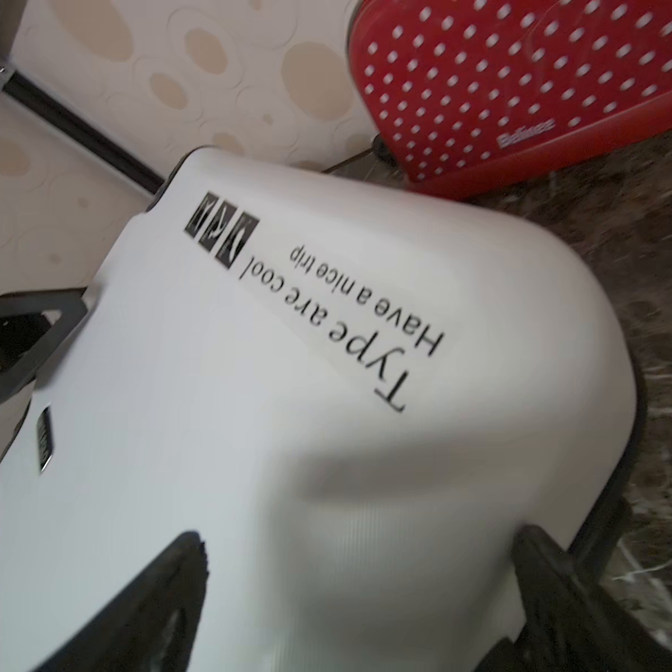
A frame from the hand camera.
the red polka-dot toaster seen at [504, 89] offset from gripper (L/R): Right by 4.4 inches
tool tip to the red polka-dot toaster along axis: 11.1 inches
